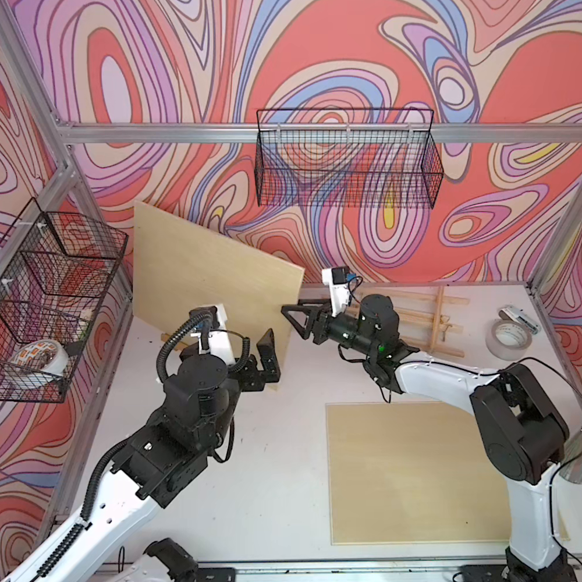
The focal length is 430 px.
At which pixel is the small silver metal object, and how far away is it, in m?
(511, 313), 1.128 m
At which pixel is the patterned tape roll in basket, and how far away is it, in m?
(50, 357), 0.727 m
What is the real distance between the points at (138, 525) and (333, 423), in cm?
53.0
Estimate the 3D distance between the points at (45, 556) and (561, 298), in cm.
122.0
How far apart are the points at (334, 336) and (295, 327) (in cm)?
7.7
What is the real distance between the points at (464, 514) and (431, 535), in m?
0.079
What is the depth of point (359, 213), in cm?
109.7
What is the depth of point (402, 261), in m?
1.214
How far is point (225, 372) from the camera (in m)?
0.498
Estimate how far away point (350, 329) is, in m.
0.791
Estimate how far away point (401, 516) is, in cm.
83.2
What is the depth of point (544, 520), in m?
0.593
